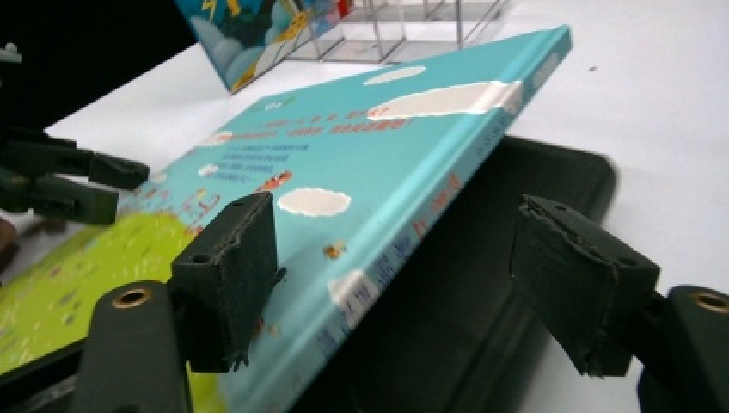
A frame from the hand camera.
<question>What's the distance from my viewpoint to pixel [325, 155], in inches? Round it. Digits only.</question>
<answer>7</answer>
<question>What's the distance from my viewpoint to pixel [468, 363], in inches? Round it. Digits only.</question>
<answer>5</answer>
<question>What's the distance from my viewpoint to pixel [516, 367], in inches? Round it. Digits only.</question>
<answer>5</answer>
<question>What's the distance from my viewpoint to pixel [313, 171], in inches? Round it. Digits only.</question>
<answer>6</answer>
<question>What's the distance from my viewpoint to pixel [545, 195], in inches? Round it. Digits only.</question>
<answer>6</answer>
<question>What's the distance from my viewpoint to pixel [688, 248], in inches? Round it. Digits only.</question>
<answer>7</answer>
